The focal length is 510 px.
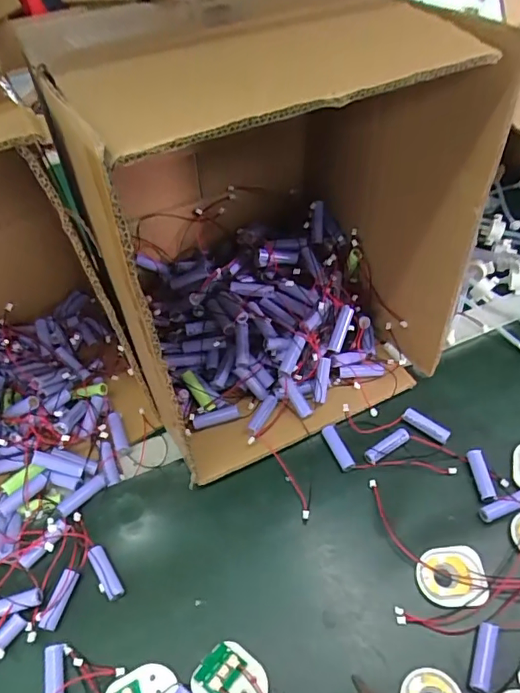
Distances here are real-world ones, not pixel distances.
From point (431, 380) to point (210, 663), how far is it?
14.51 inches

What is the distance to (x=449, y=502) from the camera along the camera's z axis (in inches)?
19.48

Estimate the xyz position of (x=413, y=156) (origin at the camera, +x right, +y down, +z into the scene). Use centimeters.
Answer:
(14.9, -18.3, 50.2)

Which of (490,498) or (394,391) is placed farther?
(394,391)

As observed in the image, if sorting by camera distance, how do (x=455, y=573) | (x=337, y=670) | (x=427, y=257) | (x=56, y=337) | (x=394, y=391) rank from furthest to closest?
(x=56, y=337), (x=394, y=391), (x=427, y=257), (x=455, y=573), (x=337, y=670)

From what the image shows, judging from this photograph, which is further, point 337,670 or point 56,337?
point 56,337

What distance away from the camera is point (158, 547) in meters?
0.478

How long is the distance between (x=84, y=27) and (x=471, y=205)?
13.11 inches

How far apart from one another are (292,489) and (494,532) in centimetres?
19.3

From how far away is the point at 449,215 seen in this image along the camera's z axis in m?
0.453

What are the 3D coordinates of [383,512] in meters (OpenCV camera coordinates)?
(0.121, 0.162, 0.491)

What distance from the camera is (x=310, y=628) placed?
427mm

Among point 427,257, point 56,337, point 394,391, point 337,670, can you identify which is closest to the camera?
point 337,670

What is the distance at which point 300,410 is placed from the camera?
1.789ft

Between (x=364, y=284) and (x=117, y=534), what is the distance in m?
0.392

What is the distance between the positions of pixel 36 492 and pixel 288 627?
0.911ft

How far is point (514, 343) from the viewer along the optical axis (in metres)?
0.609

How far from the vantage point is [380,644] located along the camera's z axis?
414 millimetres

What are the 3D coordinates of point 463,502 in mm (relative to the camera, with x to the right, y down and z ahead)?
(200, 153, 494)

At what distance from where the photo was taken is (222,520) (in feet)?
1.615

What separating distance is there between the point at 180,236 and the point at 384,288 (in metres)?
0.259

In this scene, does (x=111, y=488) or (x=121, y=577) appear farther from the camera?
(x=111, y=488)

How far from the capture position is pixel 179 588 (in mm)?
456
